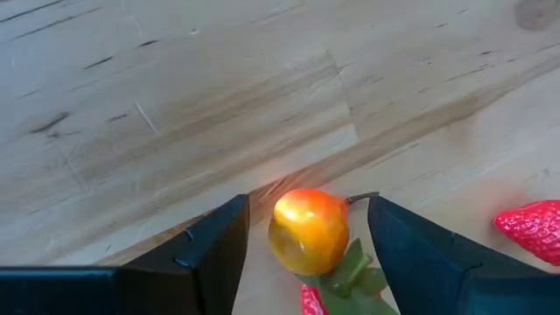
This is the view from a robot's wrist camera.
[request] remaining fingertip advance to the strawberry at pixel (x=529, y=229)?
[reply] approximately 0.021 meters
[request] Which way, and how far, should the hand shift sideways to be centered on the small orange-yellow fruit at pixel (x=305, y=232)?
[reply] left 0.002 meters
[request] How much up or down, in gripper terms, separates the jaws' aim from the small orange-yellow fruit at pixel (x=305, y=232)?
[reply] down 0.001 meters
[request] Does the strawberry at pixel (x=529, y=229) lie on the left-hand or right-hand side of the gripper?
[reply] right
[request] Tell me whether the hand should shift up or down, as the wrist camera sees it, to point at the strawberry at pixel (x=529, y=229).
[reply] down
